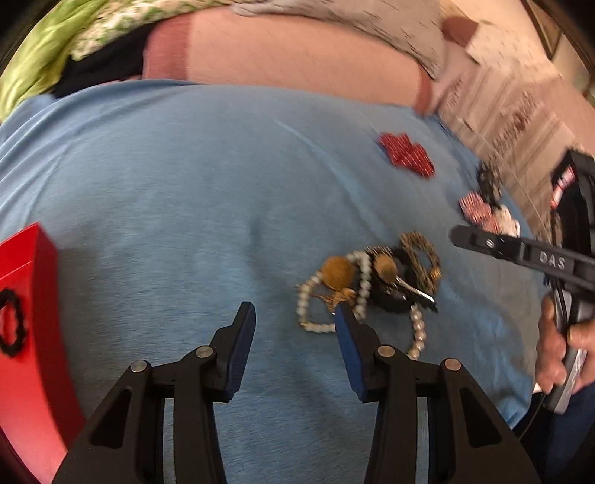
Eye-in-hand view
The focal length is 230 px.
For pixel (220,207) versus pixel (308,69), the deeper object is pixel (308,69).
For pixel (284,96) versus pixel (162,185), the deeper object is pixel (284,96).
For pixel (383,217) versus pixel (421,124), the deeper object is pixel (421,124).
As far as I can tell, pixel (350,299) is 15.9 cm from the camera.
A string stretched from pixel (220,207) to pixel (284,96) would measure 29.5 cm.
